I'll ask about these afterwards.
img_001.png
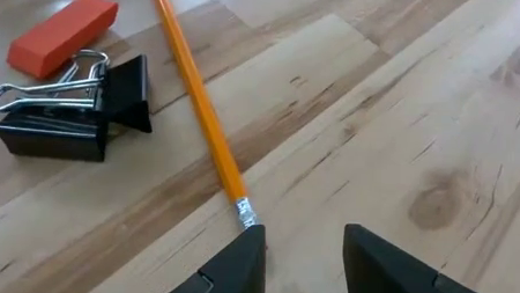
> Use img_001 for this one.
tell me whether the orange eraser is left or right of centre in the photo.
left
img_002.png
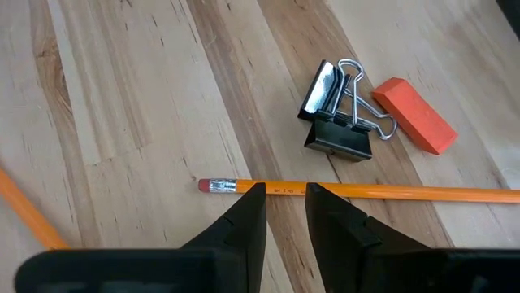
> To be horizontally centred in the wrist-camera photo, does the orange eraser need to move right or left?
left
